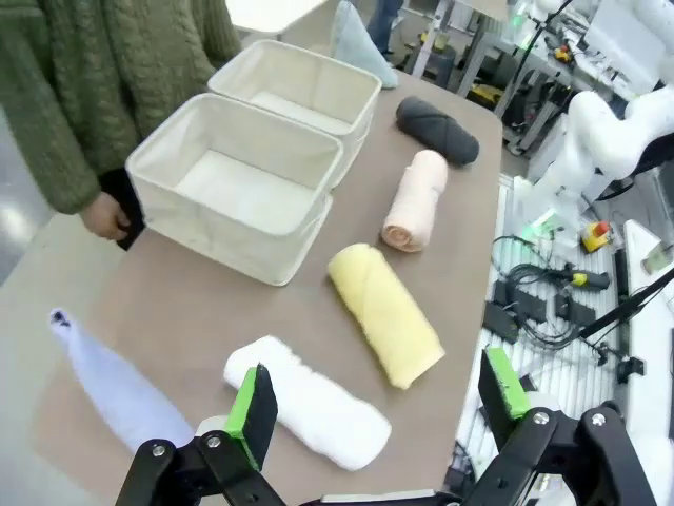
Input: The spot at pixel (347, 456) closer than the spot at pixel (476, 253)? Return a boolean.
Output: True
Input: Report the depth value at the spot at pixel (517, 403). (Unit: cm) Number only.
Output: 9
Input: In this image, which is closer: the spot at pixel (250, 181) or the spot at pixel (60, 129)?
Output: spot at pixel (60, 129)
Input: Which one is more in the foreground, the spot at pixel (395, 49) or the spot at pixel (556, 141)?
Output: spot at pixel (556, 141)
